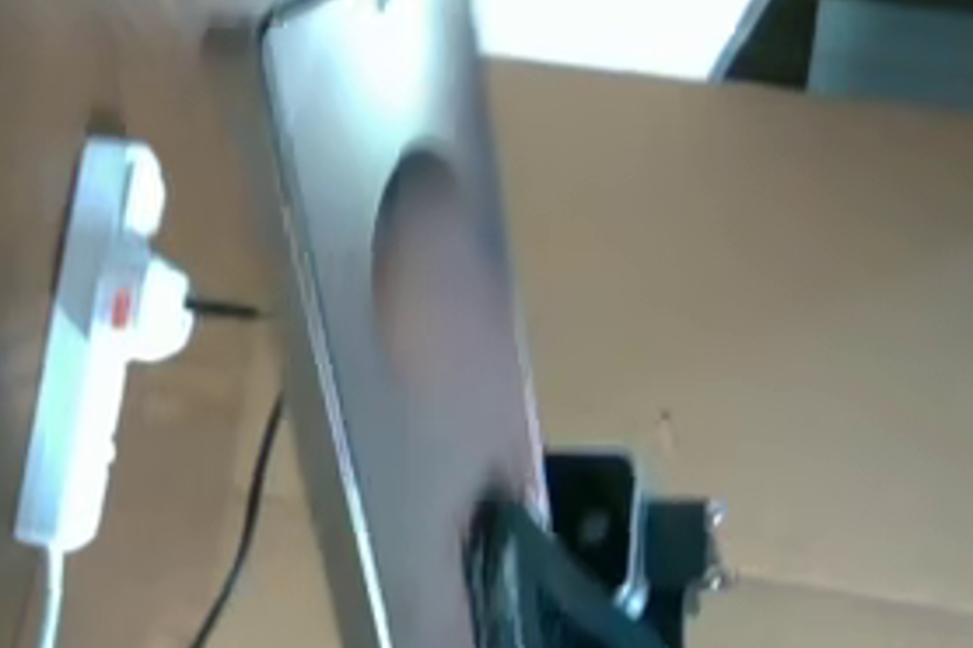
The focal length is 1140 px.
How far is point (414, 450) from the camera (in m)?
0.18
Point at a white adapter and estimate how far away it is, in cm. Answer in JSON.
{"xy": [124, 320], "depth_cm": 56.5}
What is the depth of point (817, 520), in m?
0.94
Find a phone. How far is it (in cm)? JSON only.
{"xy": [348, 71], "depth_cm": 16.0}
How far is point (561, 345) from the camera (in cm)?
99.3
